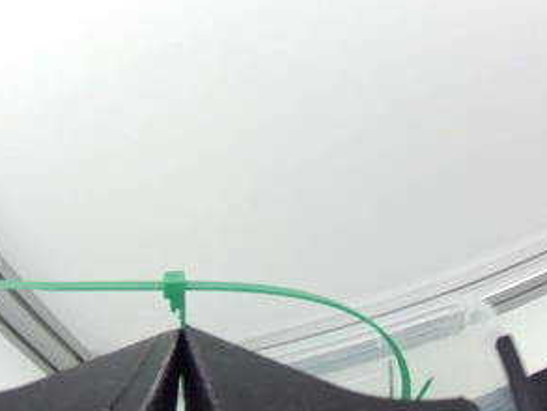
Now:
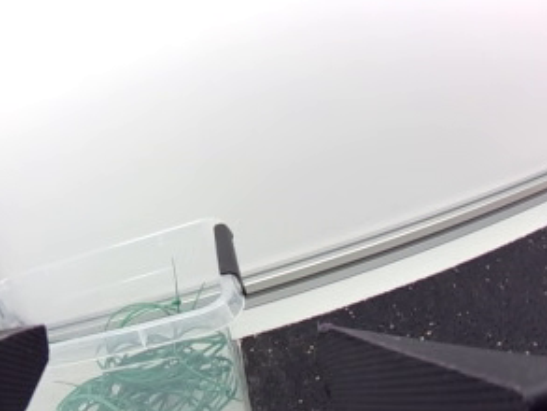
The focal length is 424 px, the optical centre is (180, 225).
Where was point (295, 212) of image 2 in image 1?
[510, 203]
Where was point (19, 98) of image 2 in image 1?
[47, 51]
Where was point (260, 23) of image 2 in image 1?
out of view
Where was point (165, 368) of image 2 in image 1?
out of view
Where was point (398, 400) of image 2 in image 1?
on the gripper
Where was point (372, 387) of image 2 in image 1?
on the gripper
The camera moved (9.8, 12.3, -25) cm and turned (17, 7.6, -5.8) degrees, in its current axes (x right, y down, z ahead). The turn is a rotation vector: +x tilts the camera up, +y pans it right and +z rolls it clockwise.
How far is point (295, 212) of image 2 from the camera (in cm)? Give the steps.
Match in image 1: (510, 203)
Lens distortion: too large to triangulate
Depth ≈ 58.3 cm
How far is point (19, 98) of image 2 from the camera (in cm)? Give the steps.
Match in image 1: (47, 51)
Lens distortion: too large to triangulate
Depth ≈ 53.0 cm
